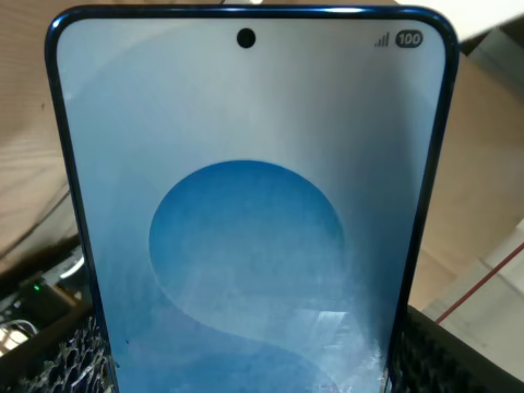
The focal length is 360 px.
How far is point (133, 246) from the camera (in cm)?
7.8
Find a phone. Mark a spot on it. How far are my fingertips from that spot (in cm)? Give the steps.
Where the fingertips would meet: pixel (247, 322), depth ~ 9.5 cm
Phone: pixel (252, 116), depth ~ 6.8 cm
Ahead = object depth - fingertip depth = 6.8 - 9.5 = -2.7 cm
Right of the fingertips ~ 0.1 cm
Down from the fingertips ~ -4.9 cm
Straight-line distance = sqrt(ahead**2 + right**2 + down**2) = sqrt((-2.7)**2 + 0.1**2 + (-4.9)**2) = 5.6 cm
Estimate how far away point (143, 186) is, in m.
0.073
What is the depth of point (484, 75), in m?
0.824
